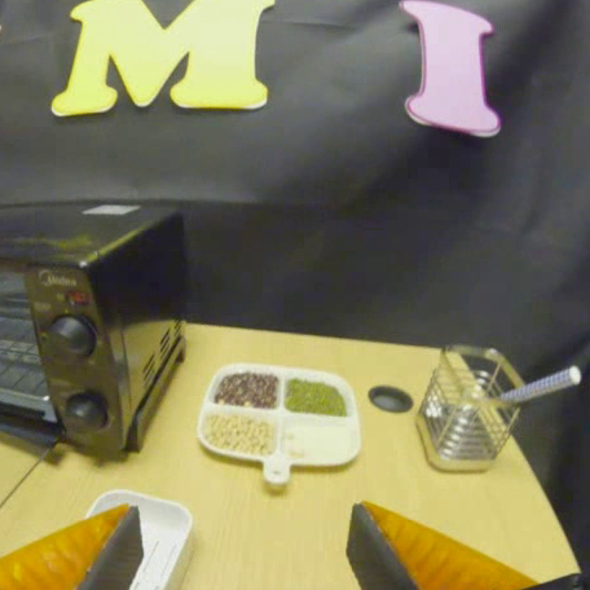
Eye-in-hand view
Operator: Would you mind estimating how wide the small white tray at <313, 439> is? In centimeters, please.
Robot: 15.5 centimeters
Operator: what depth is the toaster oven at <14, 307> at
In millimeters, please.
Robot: 523 millimeters
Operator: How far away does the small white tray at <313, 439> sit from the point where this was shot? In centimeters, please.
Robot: 37.9 centimeters
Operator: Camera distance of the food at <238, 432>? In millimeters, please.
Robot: 380 millimeters
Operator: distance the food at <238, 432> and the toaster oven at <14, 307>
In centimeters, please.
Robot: 39.0 centimeters
